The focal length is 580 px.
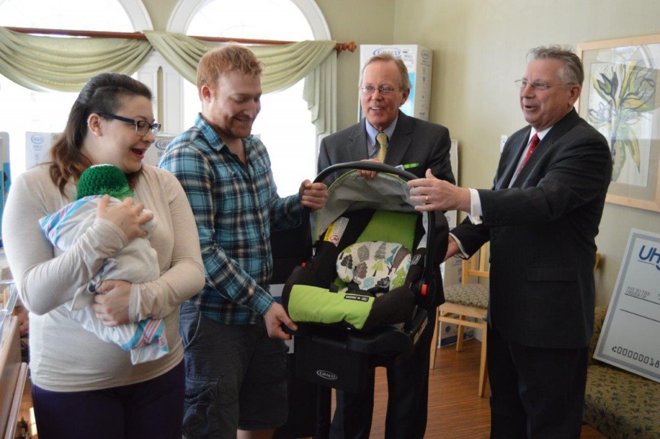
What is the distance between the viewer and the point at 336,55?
5.72m

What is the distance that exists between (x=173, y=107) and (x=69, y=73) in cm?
93

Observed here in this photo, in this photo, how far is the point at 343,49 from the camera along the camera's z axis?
5742mm

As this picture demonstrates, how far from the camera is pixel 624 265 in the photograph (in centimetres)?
308

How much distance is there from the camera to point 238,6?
5664 mm

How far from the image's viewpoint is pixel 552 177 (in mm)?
1951

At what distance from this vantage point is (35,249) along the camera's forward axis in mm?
1318

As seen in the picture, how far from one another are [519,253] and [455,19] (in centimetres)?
334

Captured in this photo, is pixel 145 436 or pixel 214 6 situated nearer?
pixel 145 436

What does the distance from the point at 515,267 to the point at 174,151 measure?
1.26 m

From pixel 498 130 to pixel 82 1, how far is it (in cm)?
384

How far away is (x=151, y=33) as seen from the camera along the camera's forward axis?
518 cm

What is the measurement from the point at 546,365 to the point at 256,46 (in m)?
4.33

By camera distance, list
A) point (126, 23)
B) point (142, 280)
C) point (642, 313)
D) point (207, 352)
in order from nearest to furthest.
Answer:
point (142, 280)
point (207, 352)
point (642, 313)
point (126, 23)

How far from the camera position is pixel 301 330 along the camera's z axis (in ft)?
5.36

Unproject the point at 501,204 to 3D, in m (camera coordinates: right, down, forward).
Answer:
(0.57, -0.05, 1.92)

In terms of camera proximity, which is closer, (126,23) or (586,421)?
(586,421)

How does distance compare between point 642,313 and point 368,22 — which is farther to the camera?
point 368,22

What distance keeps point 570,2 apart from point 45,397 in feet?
11.8

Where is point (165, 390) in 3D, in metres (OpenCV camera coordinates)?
(-0.43, 0.45, 1.52)

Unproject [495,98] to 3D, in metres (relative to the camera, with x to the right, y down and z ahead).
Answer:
(1.25, -0.91, 4.34)

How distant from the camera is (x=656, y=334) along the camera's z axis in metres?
2.82

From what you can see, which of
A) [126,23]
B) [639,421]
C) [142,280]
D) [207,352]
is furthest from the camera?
[126,23]
